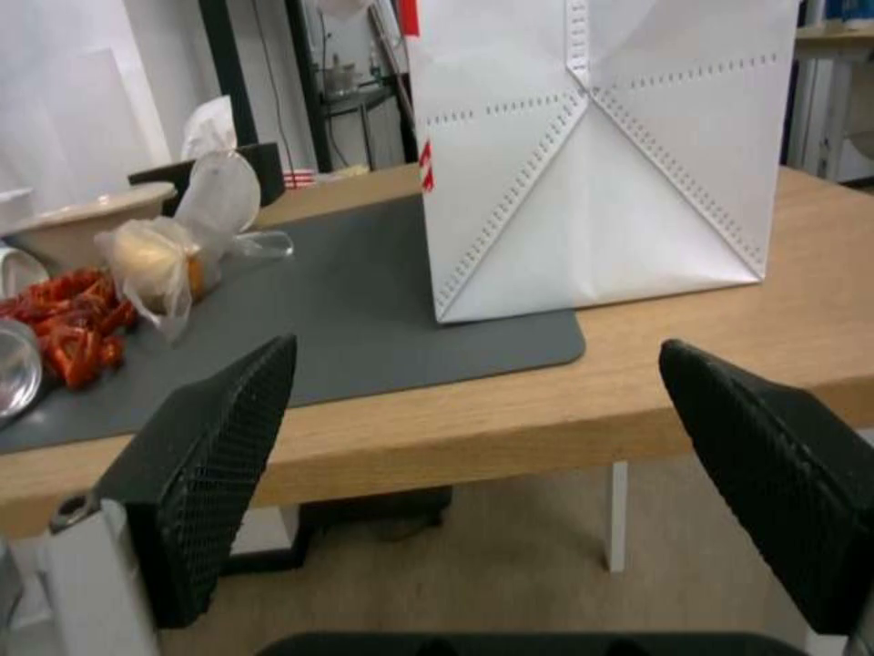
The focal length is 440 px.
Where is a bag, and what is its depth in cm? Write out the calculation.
Location: (599, 135)
Opposite edges: (420, 160), (777, 160)
Apparent size = 777 - 420 = 357 px
Real size ≈ 18.1 cm
Distance from the camera = focal length · real size / apparent size = 440 · 18.1 / 357 = 22.3 cm
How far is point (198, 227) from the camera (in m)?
0.43
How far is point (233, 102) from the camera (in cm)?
90.8
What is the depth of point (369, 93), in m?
1.90
